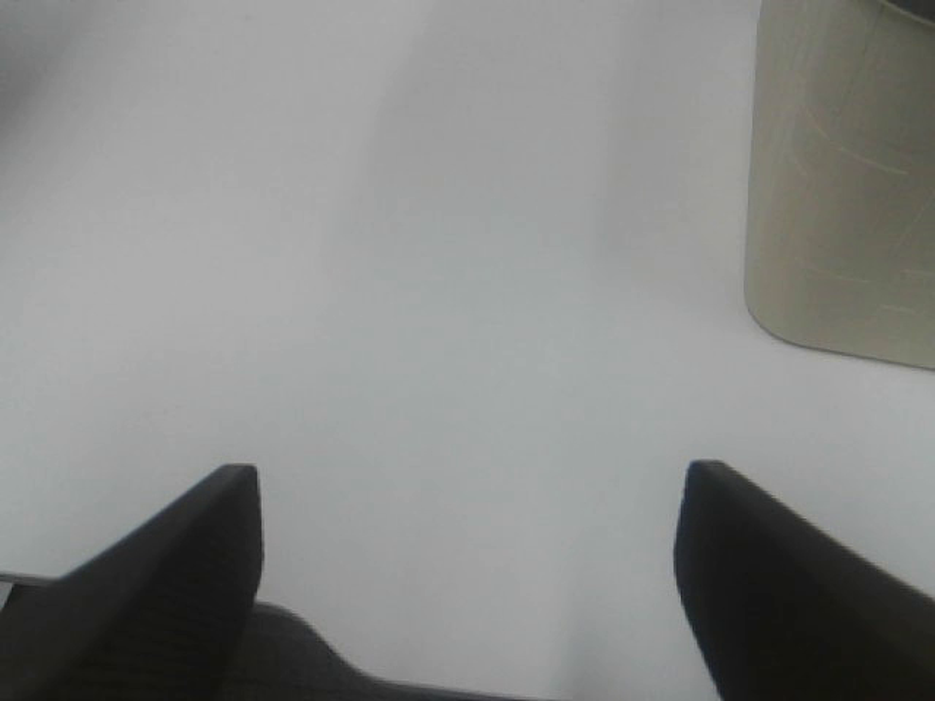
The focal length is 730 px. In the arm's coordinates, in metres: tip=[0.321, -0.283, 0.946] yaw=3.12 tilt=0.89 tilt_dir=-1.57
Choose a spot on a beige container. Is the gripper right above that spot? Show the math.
Beige container: at (842, 161)
Where the gripper would land: (469, 658)
Offset right in the image ≈ 0.150 m
Offset up in the image ≈ 0.171 m
Image right, in the arm's axes = (cos(yaw), sin(yaw)) = (cos(3.12), sin(3.12)) = (-1.000, 0.022)
Image up, in the arm's axes = (-sin(yaw), cos(yaw)) = (-0.022, -1.000)
Move = offset right × image right + offset up × image up = 0.150 × (-1.000, 0.022) + 0.171 × (-0.022, -1.000) = (-0.154, -0.168) m
New position = tip + move = (0.321, -0.283) + (-0.154, -0.168) = (0.167, -0.451) m
Distance to move = √((-0.154)² + (-0.168)²) = 0.228 m
Lined up (within 0.02 m)? 0.228 ≥ 0.02, so no
